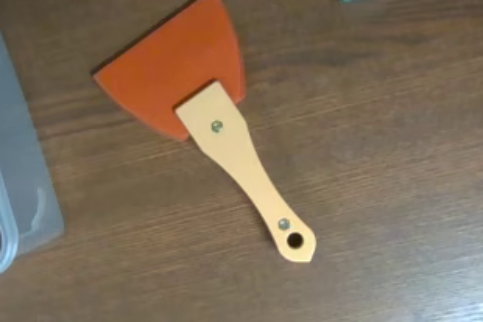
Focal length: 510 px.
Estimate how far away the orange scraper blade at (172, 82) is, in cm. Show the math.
Actual size ≈ 8.5 cm
Opposite edges: (131, 112), (236, 36)
Size in the image = sqrt((236 - 131)^2 + (112 - 36)^2) = 130 px
Distance = focal length * actual size / size in the image = 510 * 8.5 / 130 = 33.3 cm
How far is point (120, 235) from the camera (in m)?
0.35
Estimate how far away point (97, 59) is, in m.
0.34
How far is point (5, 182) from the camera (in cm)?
26.7
